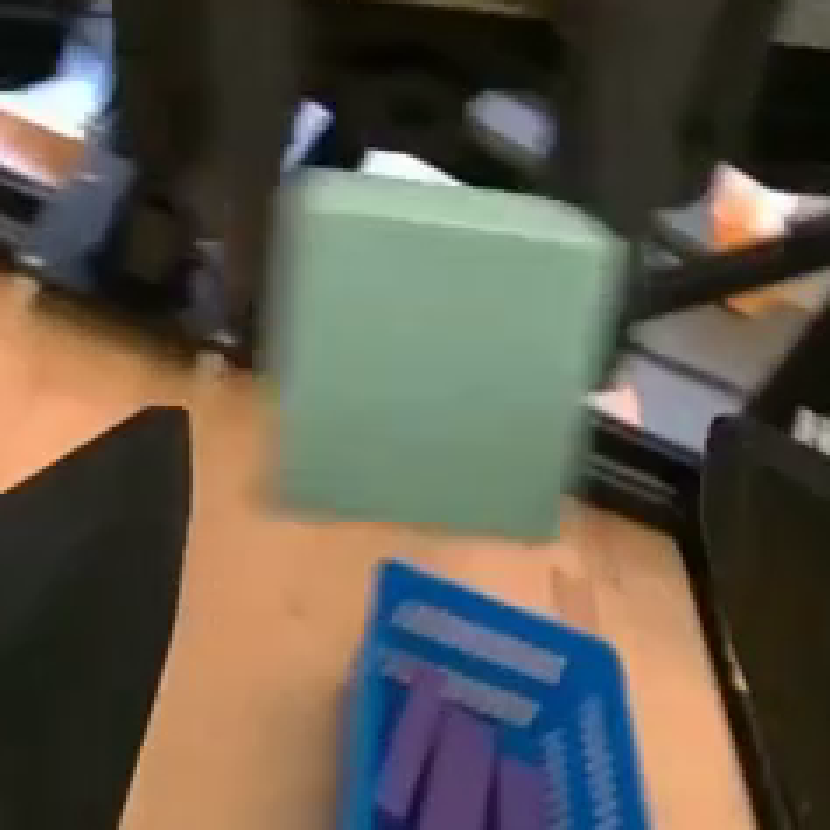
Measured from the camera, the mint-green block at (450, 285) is 106 mm away.
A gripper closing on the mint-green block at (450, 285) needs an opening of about 32 mm.
